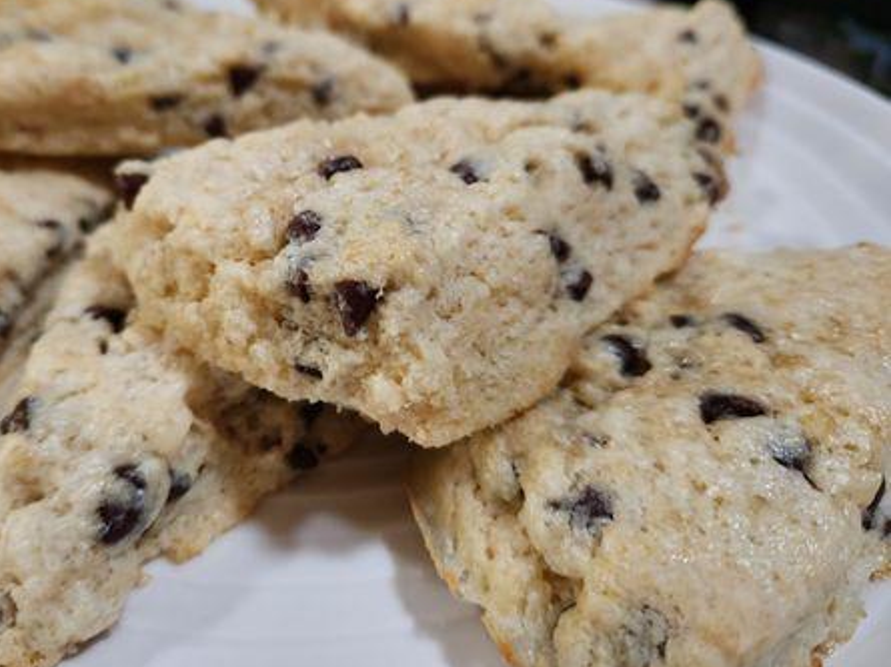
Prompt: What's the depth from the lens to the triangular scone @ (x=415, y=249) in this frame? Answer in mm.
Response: 184 mm

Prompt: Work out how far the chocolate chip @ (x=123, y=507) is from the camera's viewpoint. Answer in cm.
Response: 18.8 cm

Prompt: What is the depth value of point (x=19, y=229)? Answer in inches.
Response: 9.0 in

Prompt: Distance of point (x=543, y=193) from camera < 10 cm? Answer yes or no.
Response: No

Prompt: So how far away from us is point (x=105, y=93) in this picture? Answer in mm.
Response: 236 mm

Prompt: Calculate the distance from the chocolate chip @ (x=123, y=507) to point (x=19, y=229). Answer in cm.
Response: 6.1 cm

